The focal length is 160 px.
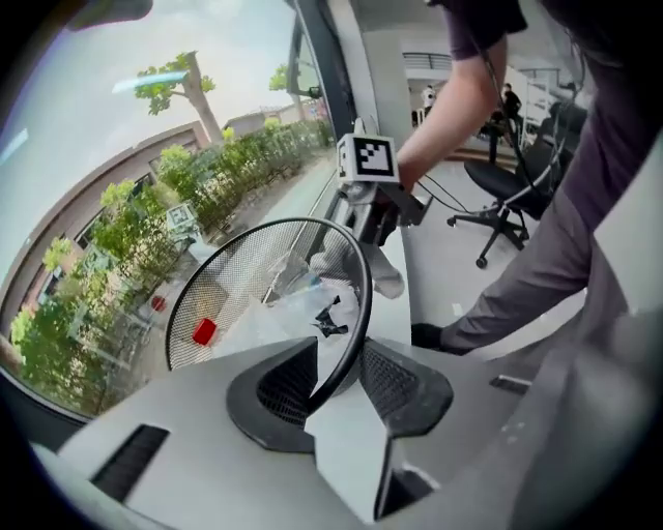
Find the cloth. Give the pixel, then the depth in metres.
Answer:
(385, 277), 0.230 metres

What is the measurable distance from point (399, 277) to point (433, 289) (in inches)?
25.03

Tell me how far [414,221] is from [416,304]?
23.75 inches

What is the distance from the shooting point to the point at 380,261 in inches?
8.87

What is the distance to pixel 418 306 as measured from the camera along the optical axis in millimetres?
684

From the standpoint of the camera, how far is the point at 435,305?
2.160 feet

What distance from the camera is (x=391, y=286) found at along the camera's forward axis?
0.234m

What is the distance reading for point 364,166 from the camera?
0.559 ft

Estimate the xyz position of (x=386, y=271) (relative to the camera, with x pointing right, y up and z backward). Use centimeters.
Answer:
(8.0, -1.2, -22.9)

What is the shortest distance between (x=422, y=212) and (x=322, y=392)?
26.5 centimetres

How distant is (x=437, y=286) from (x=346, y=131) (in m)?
1.138

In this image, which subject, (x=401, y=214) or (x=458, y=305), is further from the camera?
(x=458, y=305)

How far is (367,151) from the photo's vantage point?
16.8 centimetres

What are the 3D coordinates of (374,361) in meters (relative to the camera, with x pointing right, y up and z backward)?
(0.023, -0.055, -0.078)

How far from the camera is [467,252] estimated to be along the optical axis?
2.551 ft

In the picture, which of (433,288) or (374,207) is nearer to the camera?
(374,207)

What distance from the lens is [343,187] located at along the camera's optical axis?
230 mm
